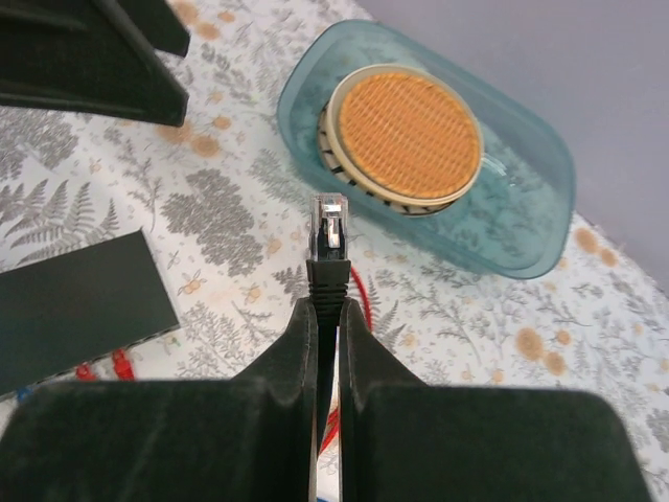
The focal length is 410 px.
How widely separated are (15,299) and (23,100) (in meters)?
0.304

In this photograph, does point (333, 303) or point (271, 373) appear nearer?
point (271, 373)

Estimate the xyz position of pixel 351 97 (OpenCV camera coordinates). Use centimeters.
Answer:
(2.0, -18.7, 48.6)

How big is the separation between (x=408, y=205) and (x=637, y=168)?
1.085 feet

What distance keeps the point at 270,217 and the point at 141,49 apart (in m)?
0.342

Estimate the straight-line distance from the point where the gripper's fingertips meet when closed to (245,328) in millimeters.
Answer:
284

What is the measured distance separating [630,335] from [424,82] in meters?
0.441

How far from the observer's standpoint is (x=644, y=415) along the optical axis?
51.7cm

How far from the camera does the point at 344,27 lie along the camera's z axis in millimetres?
490

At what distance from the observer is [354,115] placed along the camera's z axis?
48.2 centimetres

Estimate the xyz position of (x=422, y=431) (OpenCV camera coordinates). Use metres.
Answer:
(0.007, 0.014, 0.032)

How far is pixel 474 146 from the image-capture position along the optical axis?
0.508 metres

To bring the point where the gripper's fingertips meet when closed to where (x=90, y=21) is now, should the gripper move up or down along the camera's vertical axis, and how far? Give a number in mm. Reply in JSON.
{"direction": "up", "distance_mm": 85}

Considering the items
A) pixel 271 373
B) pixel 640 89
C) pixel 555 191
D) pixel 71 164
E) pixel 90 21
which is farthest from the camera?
pixel 555 191

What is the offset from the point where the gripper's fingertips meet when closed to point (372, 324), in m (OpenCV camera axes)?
(0.043, 0.057, 0.305)

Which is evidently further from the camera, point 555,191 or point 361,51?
point 555,191

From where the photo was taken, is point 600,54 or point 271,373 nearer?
point 271,373

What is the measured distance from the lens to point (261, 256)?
0.445 metres

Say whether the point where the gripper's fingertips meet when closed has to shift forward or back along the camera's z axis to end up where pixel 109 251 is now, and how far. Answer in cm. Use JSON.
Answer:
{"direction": "forward", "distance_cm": 22.9}

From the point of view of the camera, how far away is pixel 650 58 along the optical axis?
45.0 cm

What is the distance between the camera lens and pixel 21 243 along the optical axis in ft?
1.253

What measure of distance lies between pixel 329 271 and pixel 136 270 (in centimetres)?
30.7

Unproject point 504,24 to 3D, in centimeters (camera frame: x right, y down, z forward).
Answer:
(21.9, -29.9, 52.5)

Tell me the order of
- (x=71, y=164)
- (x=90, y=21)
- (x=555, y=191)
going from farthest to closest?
(x=555, y=191) > (x=71, y=164) > (x=90, y=21)

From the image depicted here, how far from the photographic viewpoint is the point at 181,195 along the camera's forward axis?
44.3 centimetres

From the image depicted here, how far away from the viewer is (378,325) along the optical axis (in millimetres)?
456

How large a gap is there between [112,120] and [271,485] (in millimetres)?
500
